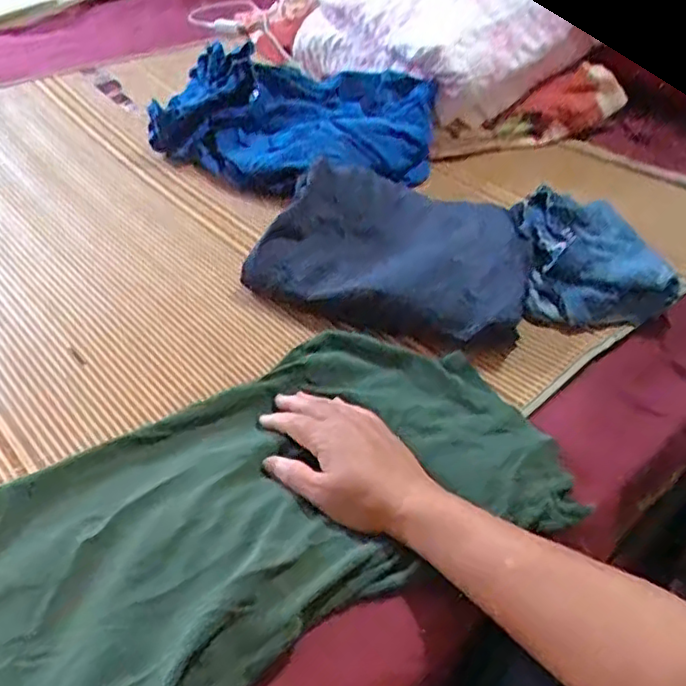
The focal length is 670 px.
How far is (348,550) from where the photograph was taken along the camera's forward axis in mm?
476

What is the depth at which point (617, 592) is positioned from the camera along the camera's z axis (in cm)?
39.7

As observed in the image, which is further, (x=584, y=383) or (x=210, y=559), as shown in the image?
(x=584, y=383)

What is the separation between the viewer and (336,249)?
734 mm

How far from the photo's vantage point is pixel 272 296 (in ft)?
2.321

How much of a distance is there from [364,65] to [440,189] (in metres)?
0.238

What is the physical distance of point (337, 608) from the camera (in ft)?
1.464

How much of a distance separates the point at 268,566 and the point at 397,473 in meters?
0.118

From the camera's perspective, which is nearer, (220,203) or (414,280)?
(414,280)

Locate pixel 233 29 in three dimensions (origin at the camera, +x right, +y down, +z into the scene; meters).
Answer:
(-0.219, -0.626, 1.337)

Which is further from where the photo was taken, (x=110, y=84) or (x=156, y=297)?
(x=110, y=84)

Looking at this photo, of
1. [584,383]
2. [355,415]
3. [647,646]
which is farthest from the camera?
[584,383]

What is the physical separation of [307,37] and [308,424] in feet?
2.790

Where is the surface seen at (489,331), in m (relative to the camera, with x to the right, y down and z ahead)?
(0.146, -0.011, 0.665)

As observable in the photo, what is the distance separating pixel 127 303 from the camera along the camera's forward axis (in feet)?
2.311

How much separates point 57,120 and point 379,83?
49.1 centimetres

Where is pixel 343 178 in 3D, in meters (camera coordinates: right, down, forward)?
(0.001, -0.195, 0.794)

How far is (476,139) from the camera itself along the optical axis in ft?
3.535

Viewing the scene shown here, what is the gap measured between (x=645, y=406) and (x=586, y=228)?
0.726 ft

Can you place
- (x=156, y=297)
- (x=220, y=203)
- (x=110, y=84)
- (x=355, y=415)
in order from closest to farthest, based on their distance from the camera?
(x=355, y=415) → (x=156, y=297) → (x=220, y=203) → (x=110, y=84)

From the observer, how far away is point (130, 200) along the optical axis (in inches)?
34.89

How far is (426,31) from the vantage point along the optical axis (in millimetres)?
991

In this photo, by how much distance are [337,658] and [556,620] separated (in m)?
0.139
